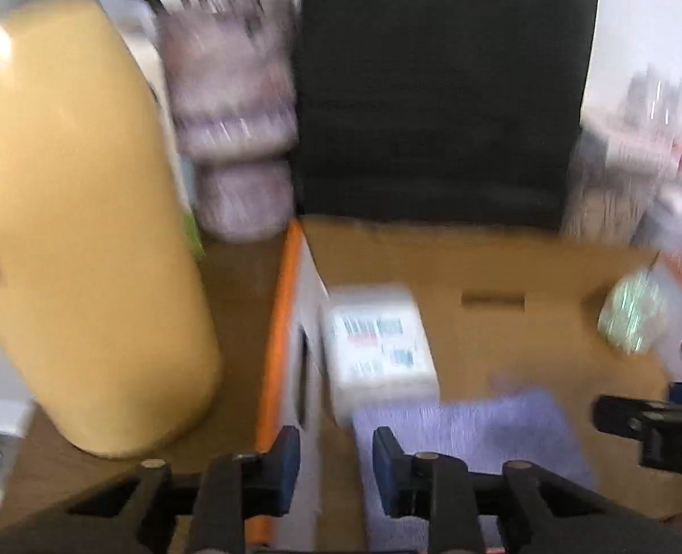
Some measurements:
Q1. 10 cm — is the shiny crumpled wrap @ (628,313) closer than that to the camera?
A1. no

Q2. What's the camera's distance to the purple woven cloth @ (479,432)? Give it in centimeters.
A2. It's 23.0 cm away.

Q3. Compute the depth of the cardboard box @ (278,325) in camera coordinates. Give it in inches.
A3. That's 8.7 in.

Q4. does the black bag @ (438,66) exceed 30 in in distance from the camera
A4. no

